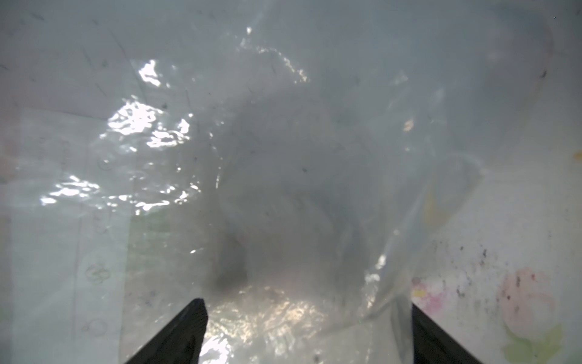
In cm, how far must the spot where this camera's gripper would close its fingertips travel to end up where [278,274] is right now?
1.9

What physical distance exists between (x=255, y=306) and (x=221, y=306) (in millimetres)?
18

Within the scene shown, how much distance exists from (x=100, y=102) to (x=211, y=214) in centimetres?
7.0

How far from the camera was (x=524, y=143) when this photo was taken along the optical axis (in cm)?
11.1

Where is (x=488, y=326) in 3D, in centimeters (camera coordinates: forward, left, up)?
(12.0, -11.3, -7.4)

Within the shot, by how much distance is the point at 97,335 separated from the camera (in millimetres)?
106

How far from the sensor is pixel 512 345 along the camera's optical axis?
0.122 metres

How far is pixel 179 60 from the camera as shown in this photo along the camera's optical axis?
0.317 ft

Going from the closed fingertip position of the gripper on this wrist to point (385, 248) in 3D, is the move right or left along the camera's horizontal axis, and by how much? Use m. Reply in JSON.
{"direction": "right", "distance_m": 0.049}

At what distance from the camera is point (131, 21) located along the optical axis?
0.094m

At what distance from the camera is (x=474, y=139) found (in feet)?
0.358

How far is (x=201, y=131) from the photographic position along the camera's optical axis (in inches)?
3.94

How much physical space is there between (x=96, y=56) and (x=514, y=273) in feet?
0.791

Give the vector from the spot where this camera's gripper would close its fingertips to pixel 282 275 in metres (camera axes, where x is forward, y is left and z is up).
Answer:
(0.015, 0.006, 0.008)

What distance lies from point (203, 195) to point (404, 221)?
0.106 metres

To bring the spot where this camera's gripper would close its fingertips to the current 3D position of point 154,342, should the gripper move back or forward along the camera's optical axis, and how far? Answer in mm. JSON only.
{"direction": "back", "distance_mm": 26}

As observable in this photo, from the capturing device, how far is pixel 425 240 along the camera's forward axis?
11.2cm

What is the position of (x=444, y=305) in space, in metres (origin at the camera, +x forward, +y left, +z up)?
(0.117, -0.085, -0.061)

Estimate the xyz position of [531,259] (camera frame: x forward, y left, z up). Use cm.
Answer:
(11.8, -13.6, -3.7)

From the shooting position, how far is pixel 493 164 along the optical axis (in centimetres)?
11.1

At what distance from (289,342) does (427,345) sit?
71 mm

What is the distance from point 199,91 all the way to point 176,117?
1.6 centimetres
